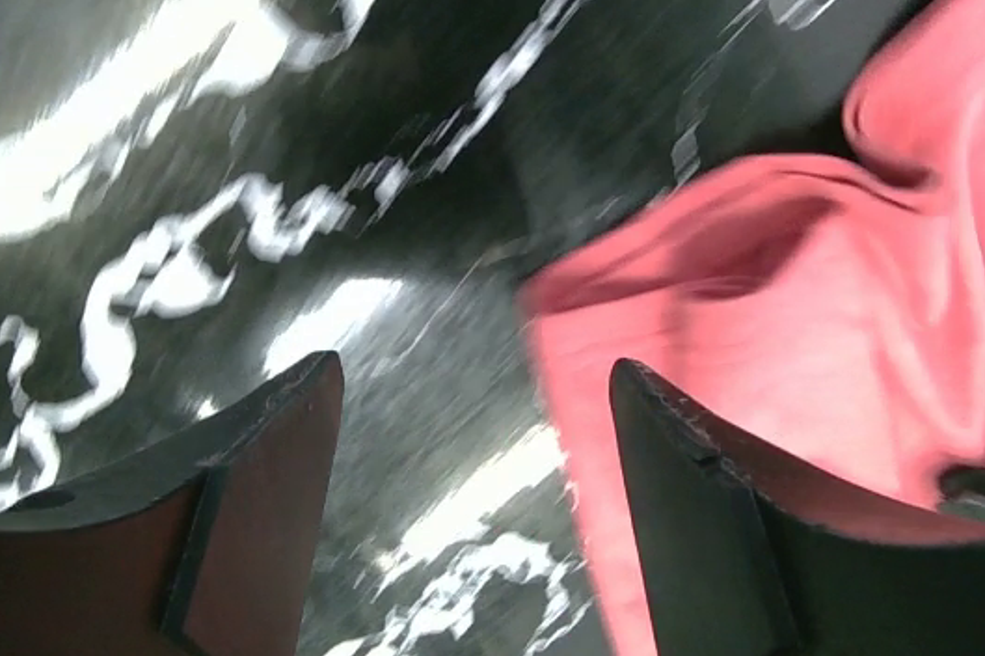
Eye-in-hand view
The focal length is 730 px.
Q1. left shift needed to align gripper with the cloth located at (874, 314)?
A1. No

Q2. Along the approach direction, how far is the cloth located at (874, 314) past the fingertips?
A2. Roughly 57 millimeters

